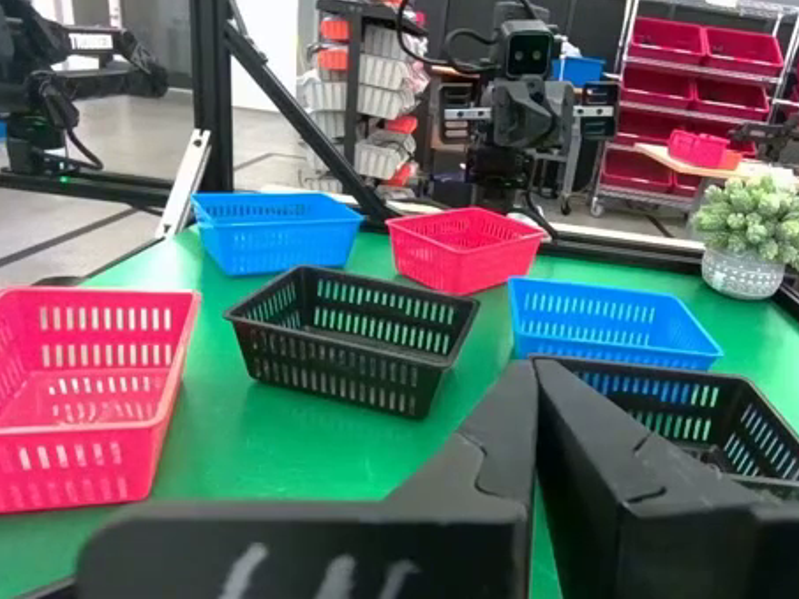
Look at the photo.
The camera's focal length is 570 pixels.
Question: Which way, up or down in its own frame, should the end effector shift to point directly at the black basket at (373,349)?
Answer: down

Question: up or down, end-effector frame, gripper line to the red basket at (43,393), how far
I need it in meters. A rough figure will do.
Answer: down 0.13

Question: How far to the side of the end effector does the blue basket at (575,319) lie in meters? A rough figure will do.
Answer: right 0.08

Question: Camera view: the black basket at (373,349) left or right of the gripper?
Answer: left

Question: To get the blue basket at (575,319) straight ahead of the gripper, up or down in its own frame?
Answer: down

